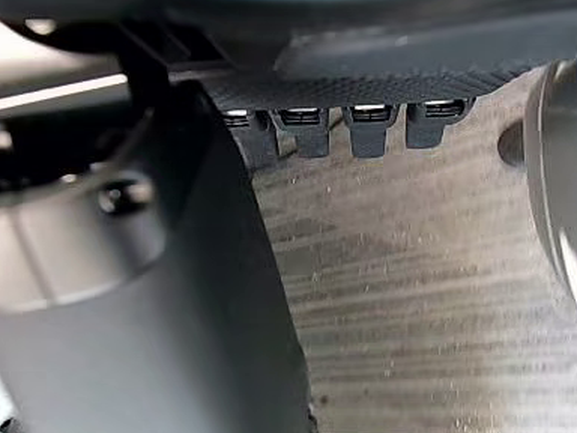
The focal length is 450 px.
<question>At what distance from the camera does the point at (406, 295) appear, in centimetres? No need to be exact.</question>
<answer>74 centimetres</answer>
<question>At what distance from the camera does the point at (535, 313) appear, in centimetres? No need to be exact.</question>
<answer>63 centimetres</answer>
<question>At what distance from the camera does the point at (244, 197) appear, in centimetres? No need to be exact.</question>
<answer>7 centimetres</answer>
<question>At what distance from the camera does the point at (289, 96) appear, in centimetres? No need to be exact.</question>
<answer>8 centimetres</answer>
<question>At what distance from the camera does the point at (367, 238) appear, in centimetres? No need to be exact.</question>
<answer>75 centimetres</answer>
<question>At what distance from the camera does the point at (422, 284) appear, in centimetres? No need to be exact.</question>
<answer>72 centimetres</answer>
